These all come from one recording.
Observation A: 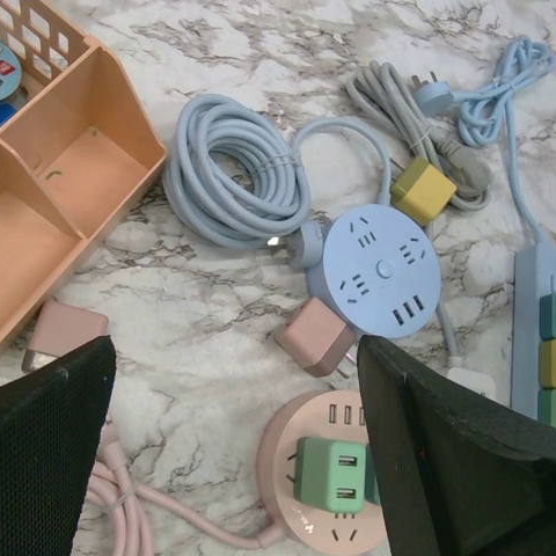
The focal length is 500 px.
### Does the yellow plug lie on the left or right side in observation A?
Right.

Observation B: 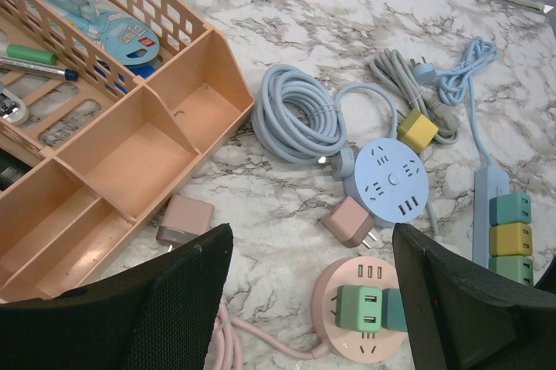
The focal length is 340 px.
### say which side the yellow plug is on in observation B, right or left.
Right.

